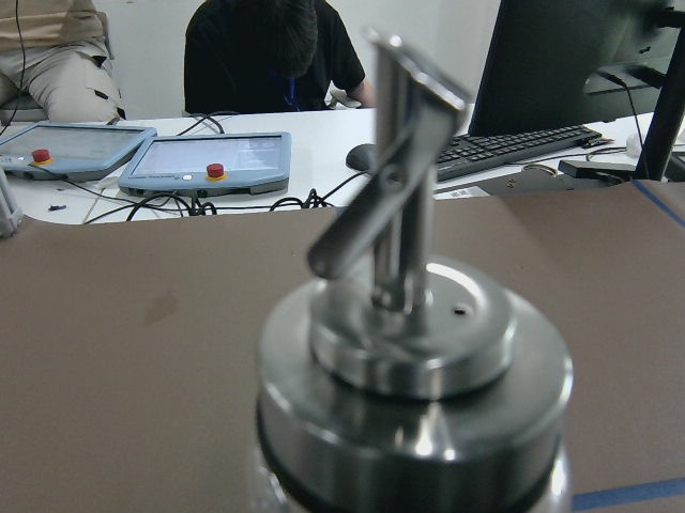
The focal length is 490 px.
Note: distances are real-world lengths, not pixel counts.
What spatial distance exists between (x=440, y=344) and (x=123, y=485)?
0.272 meters

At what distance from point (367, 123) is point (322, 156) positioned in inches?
8.62

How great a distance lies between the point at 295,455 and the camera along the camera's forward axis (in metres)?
0.141

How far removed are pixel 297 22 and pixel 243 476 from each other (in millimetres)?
1166

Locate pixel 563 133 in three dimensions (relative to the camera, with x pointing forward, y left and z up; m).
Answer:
(1.058, -0.470, 0.261)

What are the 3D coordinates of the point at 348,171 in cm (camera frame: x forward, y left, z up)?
(93.2, -0.9, 15.7)

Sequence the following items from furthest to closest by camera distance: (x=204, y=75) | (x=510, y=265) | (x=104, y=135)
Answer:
(x=204, y=75) → (x=104, y=135) → (x=510, y=265)

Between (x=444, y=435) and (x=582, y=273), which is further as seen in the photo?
(x=582, y=273)

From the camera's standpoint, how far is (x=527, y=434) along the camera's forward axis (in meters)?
0.134

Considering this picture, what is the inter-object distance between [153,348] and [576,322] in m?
0.371

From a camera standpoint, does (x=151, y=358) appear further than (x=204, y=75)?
No

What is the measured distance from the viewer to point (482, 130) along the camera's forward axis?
2.334 ft

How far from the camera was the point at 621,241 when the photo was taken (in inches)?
21.94

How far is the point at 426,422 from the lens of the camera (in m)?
0.133

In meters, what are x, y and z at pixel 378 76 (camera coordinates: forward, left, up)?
(0.136, -0.009, 0.049)

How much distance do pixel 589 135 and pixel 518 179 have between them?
40.8 centimetres

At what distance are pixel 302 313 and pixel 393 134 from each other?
67 mm

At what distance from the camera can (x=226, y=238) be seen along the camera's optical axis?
561 millimetres

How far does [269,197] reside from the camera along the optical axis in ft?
2.779

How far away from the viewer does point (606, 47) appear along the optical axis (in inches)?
27.44

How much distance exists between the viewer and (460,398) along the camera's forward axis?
139 mm

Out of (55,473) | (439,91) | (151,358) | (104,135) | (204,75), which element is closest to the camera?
(439,91)
